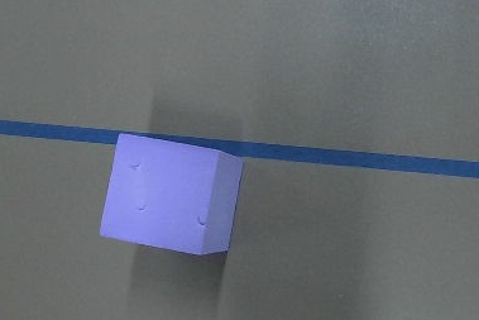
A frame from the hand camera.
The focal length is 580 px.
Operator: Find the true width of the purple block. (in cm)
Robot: 7.8 cm
